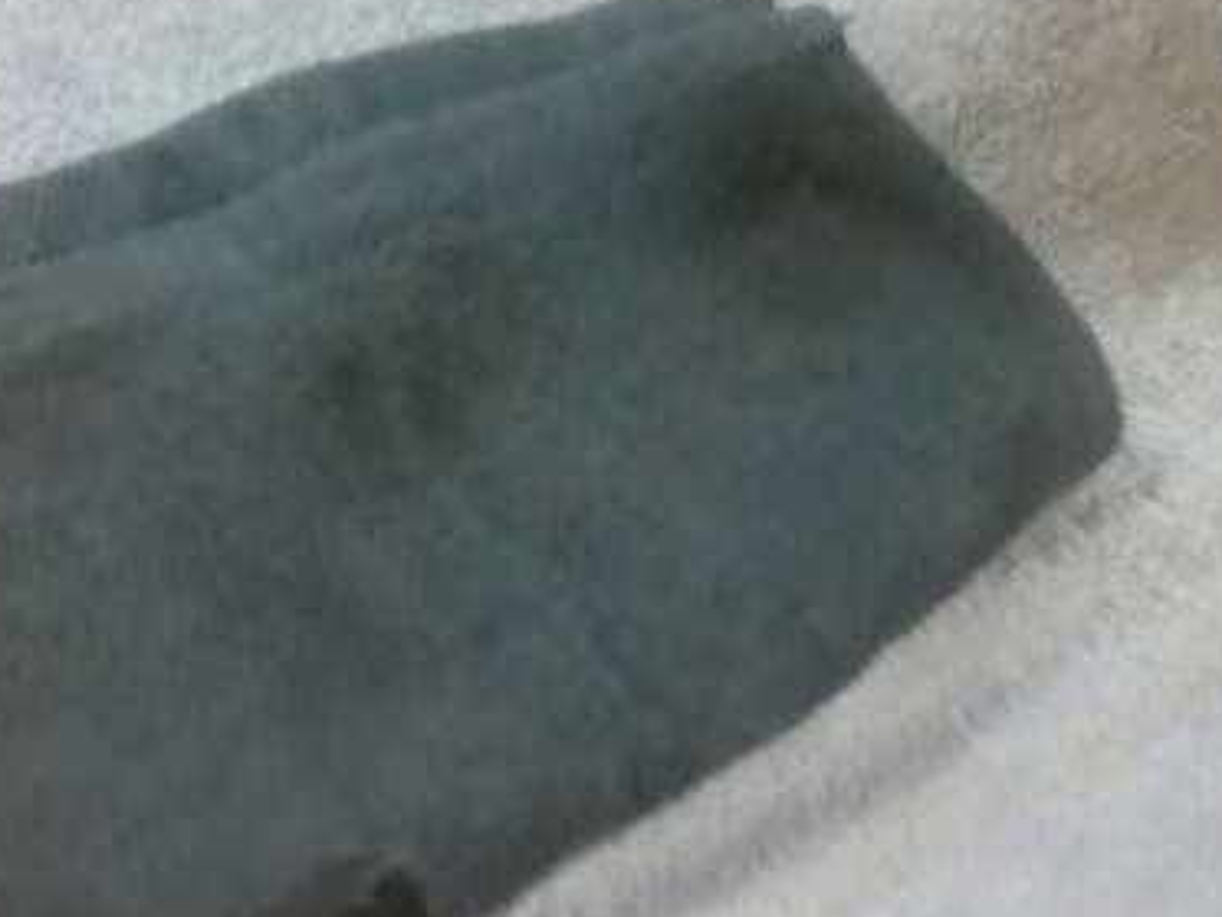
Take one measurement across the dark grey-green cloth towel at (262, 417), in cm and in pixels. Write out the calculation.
True span ≈ 14.2 cm
Edges: (126, 150), (508, 896)
Apparent span = √((508 − 126)² + (896 − 150)²) = 838 px
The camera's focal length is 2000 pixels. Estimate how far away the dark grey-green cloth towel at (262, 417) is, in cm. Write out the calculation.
Depth = focal length × true span / apparent span = 2000 × 14.2 / 838 = 33.9 cm
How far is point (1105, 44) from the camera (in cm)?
49.7
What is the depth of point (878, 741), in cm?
38.4
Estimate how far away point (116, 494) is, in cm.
32.2
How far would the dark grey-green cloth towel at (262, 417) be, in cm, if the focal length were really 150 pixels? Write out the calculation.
Depth = focal length × true span / apparent span = 150 × 14.2 / 838 = 2.5 cm
